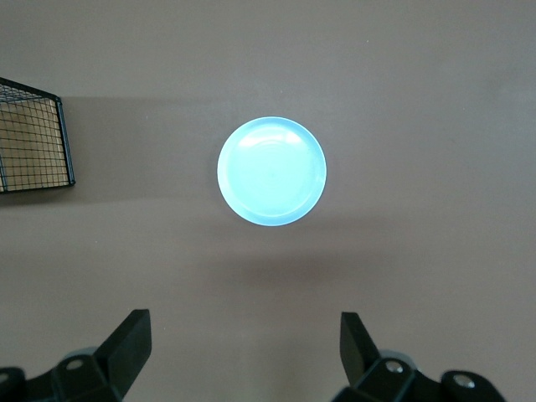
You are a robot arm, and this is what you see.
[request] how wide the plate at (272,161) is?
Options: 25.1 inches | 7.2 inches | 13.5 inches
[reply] 7.2 inches
